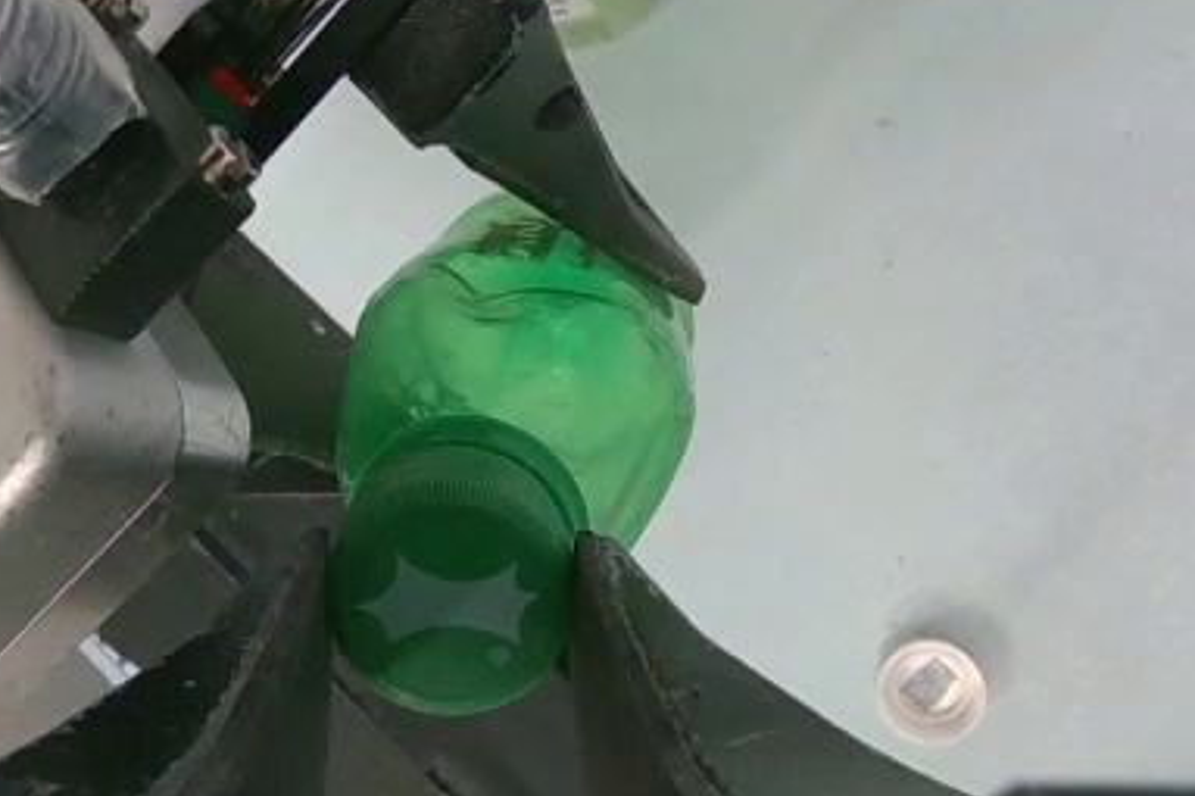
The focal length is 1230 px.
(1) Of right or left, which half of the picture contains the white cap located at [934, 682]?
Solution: Right
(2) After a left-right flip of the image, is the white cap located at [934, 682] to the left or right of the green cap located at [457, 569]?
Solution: Left
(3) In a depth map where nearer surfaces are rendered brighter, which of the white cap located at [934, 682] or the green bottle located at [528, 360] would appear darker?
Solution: The white cap
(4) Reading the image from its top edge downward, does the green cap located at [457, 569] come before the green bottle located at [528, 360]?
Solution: No
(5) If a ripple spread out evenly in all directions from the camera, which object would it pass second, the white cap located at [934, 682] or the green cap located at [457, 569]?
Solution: The white cap
